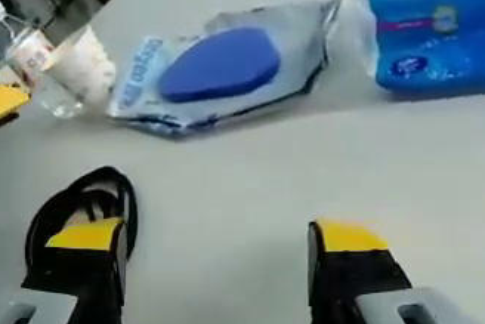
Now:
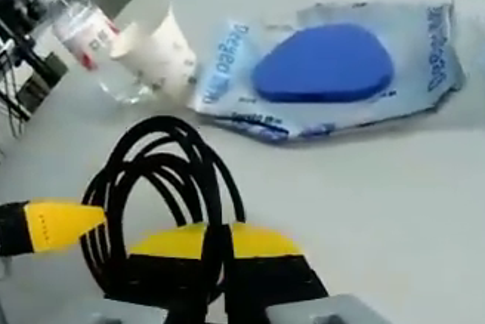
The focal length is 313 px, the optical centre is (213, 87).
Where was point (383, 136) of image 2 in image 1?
[263, 122]
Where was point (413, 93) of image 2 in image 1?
[289, 79]
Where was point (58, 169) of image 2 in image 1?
[6, 181]
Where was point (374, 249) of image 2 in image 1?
[245, 225]
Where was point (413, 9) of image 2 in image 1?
[306, 7]
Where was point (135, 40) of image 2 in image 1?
[61, 54]
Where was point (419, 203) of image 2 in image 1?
[291, 180]
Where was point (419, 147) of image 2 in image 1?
[296, 128]
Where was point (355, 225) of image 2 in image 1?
[229, 203]
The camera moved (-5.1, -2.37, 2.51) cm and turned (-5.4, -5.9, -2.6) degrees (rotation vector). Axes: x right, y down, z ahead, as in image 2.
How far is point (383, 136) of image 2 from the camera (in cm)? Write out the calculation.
Match in image 1: (263, 122)
Lens distortion: too large to triangulate
Depth by eye: about 16.5 cm
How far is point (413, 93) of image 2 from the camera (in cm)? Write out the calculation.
Match in image 1: (289, 79)
Lens distortion: too large to triangulate
Depth by eye: about 15.9 cm
